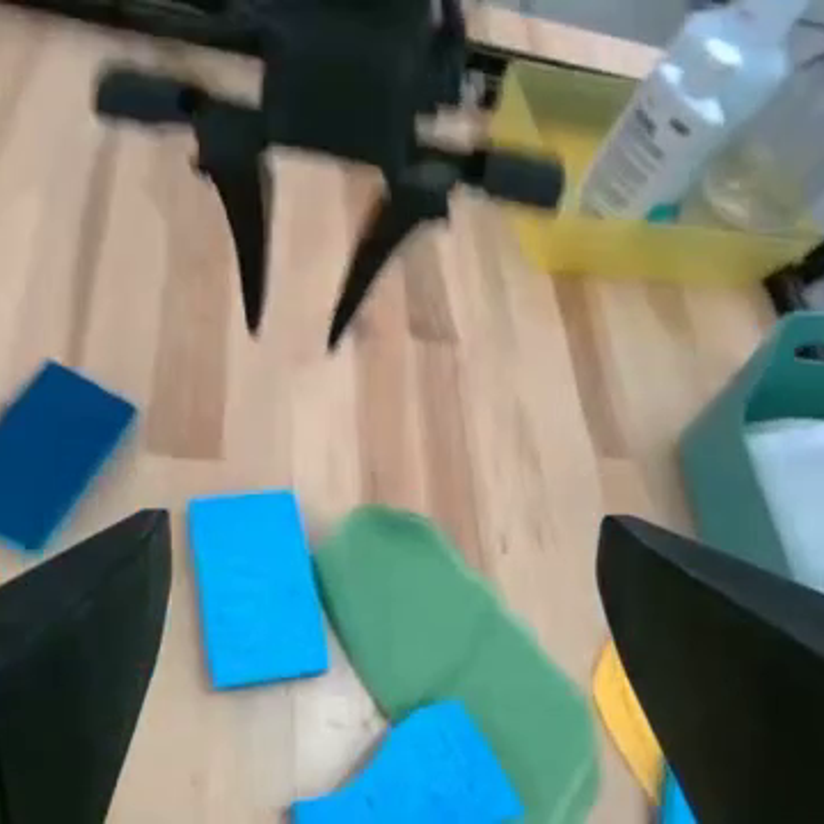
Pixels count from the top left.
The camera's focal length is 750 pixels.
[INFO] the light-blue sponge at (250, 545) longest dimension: 10 cm.
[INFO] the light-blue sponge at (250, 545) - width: 6 cm.
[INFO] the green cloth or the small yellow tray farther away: The small yellow tray.
